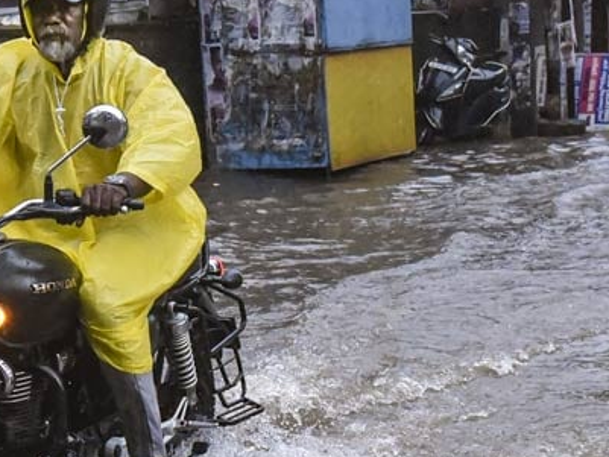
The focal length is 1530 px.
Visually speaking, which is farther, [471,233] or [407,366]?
[471,233]

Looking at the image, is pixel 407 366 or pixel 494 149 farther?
pixel 494 149

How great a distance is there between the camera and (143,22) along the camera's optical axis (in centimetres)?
1433

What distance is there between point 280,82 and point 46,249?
33.7 feet

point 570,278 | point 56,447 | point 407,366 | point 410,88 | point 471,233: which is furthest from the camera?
point 410,88

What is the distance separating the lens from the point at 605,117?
18.2 m

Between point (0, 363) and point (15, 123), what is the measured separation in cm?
97

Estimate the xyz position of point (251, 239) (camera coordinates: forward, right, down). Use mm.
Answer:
(10587, -370, 73)

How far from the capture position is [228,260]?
31.5ft

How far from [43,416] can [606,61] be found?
14871 millimetres

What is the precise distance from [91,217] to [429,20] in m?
15.2

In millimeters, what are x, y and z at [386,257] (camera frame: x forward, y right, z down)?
(9781, 517, 183)

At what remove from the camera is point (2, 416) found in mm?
3899

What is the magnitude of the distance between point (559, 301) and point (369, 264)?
158 centimetres

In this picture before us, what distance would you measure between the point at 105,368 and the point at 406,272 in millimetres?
5185

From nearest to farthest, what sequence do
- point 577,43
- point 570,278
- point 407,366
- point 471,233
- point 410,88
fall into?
point 407,366 < point 570,278 < point 471,233 < point 410,88 < point 577,43

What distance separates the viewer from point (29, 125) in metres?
4.48

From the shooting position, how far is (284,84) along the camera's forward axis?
14.1 m

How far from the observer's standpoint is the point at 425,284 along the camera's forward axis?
8847 mm

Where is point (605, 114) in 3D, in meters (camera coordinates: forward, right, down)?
(18.19, 3.51, -1.33)

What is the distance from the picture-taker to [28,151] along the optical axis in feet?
15.0

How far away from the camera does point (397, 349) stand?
722 cm
